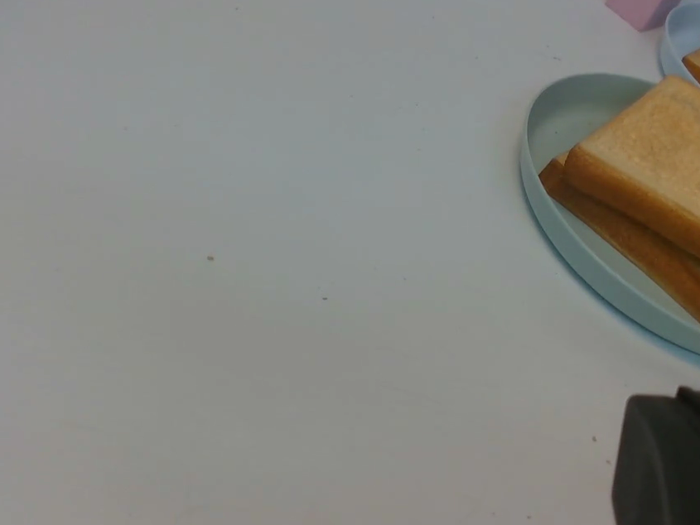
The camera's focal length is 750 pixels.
[request] What's the depth to the point at (588, 253)? No need to be exact. Tell me briefly.
[reply] Roughly 30 cm from the viewpoint.
[request] What's the depth to the point at (393, 127)? No need to be exact. Tell me briefly.
[reply] Roughly 36 cm from the viewpoint.
[request] What's the depth to the point at (387, 387)? No need to be exact. Tell me briefly.
[reply] Roughly 26 cm from the viewpoint.
[request] What's the depth to the point at (562, 198)? No need to be exact. Tell me briefly.
[reply] Roughly 34 cm from the viewpoint.
[request] What's the depth to the point at (666, 245)? No need to be exact. Tell me briefly.
[reply] Roughly 31 cm from the viewpoint.
[request] What's the depth to the point at (305, 447)? No need to be exact. Tell me briefly.
[reply] Roughly 23 cm from the viewpoint.
[request] How far is the point at (387, 387) away from the point at (562, 198)? No need to be exact. Tell me briefly.
[reply] Estimated: 13 cm.
[request] Find the distance between the point at (57, 175) and the camera. No need to be exact. Tell me briefly.
[reply] Maybe 27 cm.
